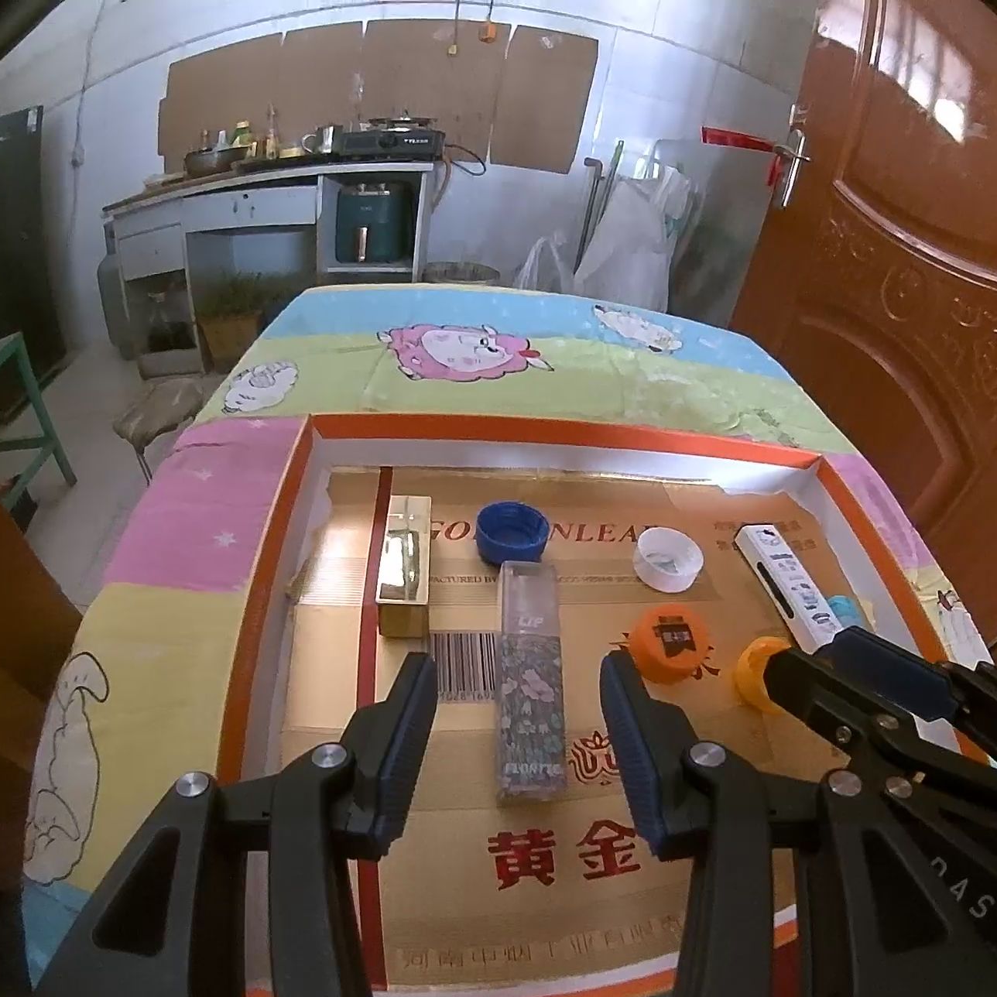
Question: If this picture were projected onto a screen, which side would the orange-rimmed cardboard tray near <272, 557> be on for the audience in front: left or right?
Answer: Left

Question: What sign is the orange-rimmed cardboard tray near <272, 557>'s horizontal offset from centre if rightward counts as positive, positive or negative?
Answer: Negative

